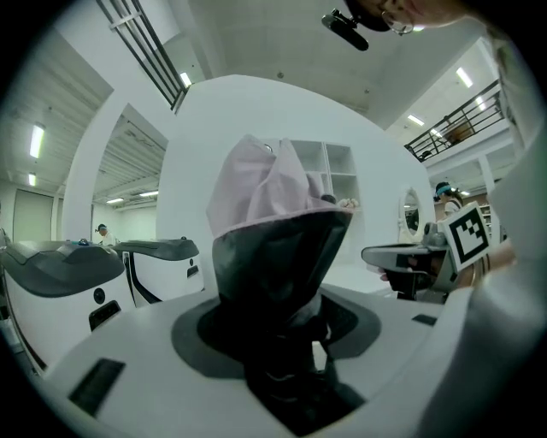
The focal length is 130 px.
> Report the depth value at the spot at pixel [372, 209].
~118.6 cm.
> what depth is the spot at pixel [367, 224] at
~117.3 cm.
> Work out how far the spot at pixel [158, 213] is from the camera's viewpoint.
~119.5 cm.
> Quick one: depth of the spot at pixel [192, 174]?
~122.8 cm.
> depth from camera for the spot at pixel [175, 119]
~132.0 cm.
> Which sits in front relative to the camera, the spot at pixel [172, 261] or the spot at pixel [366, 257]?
The spot at pixel [366, 257].
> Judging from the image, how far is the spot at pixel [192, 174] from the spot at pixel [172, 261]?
~99.1 cm.
